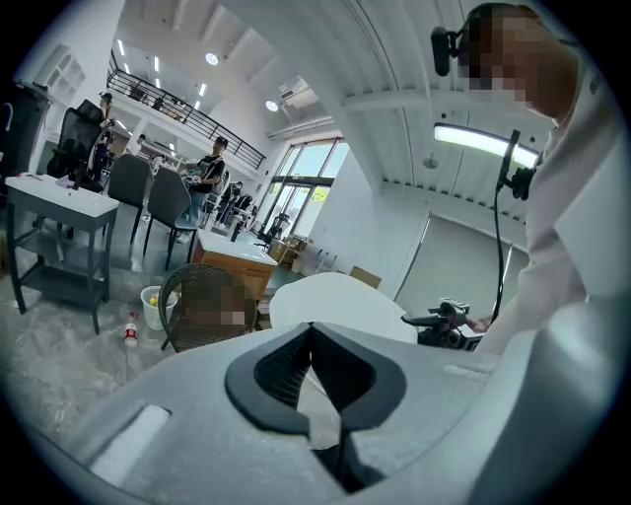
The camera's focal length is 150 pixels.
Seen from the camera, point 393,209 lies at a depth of 2.83 metres.
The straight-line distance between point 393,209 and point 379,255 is 1.04 metres.
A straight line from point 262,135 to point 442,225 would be 8.32 metres long.
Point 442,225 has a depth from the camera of 2.41 metres.
